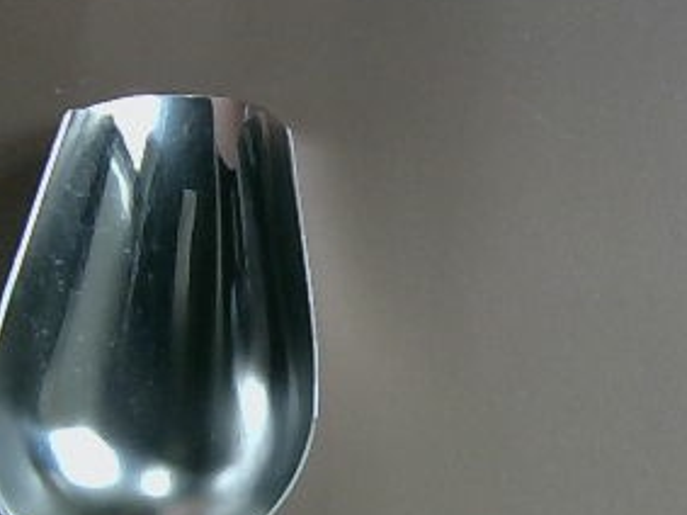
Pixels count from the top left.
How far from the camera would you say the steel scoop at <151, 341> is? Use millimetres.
355 mm
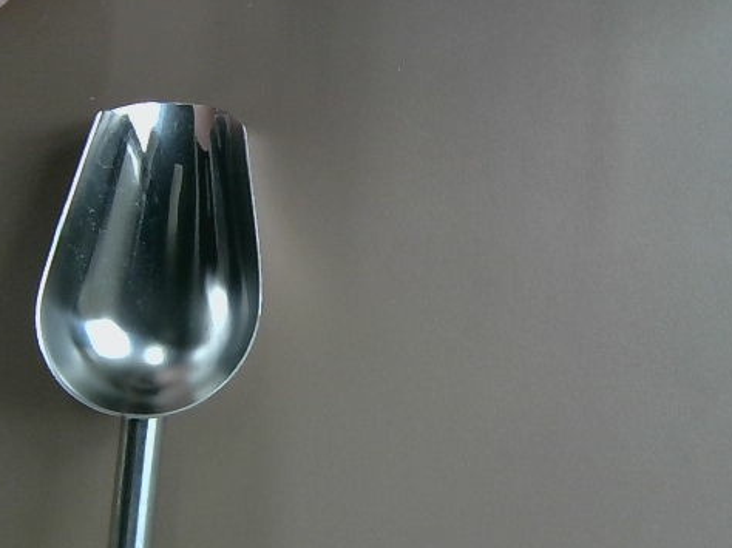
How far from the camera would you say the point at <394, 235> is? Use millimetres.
355 mm
